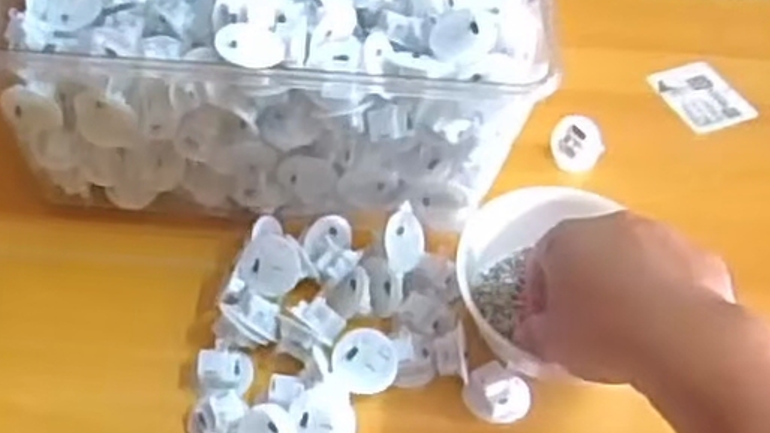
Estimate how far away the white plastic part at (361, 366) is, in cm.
52.9
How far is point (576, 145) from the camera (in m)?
0.62
